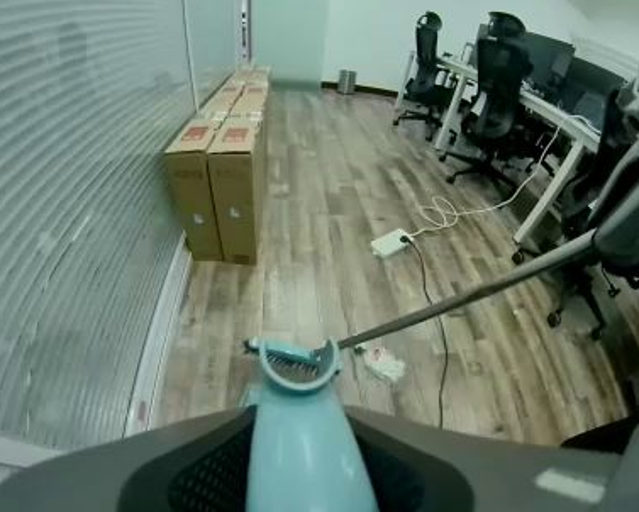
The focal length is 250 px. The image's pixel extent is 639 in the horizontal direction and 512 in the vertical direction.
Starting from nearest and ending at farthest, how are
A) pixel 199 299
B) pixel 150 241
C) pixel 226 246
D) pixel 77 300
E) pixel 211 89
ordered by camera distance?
pixel 77 300
pixel 150 241
pixel 199 299
pixel 226 246
pixel 211 89

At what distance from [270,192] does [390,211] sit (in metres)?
0.65

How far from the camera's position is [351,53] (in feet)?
9.87

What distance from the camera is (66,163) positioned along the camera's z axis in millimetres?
302

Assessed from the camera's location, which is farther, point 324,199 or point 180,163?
point 324,199

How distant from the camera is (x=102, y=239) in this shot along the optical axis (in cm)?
42.2

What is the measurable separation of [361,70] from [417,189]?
2625mm

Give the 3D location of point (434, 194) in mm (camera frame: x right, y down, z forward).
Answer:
(747, -405, 1605)

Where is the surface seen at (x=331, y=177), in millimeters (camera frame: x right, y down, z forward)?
(76, -482, 1547)

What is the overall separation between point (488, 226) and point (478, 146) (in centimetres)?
61.1

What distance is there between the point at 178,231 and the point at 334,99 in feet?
9.59

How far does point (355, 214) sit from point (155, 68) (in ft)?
3.38

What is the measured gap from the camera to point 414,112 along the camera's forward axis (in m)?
2.63

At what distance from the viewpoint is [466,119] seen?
1593 mm

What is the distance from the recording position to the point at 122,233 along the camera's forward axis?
50.4 cm

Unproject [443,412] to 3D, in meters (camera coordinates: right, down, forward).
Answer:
(0.396, 0.475, 0.679)

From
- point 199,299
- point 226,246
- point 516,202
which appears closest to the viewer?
point 199,299

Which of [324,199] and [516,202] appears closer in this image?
[324,199]

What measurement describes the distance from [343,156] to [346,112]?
3.871 feet

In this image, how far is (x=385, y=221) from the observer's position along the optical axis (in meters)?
1.31

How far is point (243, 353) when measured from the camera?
28.23 inches

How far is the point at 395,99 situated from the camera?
3.47 metres
